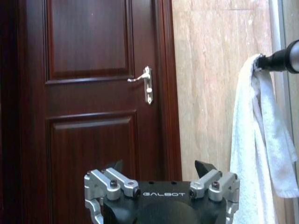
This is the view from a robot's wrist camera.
**At what distance from the camera does pixel (18, 160) appear in inches? Answer in JSON.**
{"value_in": 27.7}

**What's the camera's distance to pixel (62, 32) in inches? Answer in JSON.**
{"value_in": 30.5}

**How far apart, point to point, are pixel (231, 48) and pixel (62, 32) in inches? Answer in JSON.**
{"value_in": 33.4}

